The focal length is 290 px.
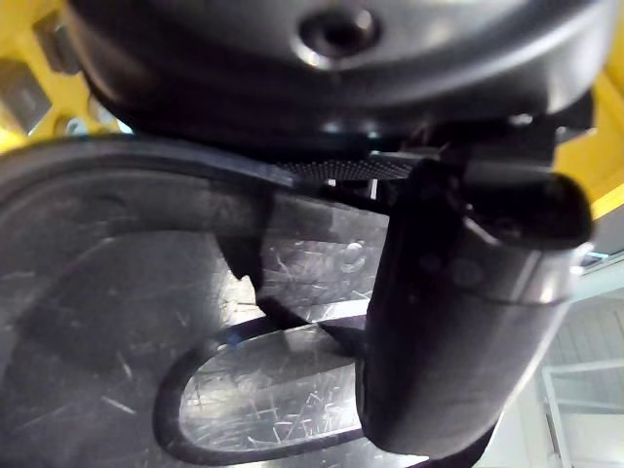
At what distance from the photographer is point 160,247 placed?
0.220 ft

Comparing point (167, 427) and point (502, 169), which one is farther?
point (167, 427)

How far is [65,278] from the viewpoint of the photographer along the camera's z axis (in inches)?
2.45

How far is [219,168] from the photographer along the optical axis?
2.37 inches

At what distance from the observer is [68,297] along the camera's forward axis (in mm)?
64

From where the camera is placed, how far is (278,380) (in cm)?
10.2

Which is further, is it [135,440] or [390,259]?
[135,440]

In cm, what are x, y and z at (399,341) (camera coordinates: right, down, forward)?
(1.7, 2.0, 6.6)

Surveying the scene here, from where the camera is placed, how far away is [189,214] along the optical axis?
65 mm

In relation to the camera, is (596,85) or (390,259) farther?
(596,85)

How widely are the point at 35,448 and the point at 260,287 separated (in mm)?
70

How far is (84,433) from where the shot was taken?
0.08 metres

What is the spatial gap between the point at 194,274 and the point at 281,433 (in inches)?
3.00

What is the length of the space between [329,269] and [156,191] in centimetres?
4.8

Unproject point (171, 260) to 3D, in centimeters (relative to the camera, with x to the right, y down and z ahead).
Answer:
(-3.7, 0.2, 6.9)

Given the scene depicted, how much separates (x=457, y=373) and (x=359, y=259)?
0.04m

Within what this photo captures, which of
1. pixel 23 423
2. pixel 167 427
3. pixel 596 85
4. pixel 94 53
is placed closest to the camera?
pixel 94 53

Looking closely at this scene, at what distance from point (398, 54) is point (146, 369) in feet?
0.31

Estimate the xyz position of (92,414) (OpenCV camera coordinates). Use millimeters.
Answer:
(-63, 44, 79)

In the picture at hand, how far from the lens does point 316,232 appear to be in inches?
3.01

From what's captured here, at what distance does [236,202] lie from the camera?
0.219 ft

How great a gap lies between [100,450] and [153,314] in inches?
1.90

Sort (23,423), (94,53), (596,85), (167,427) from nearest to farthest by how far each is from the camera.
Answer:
(94,53), (23,423), (167,427), (596,85)
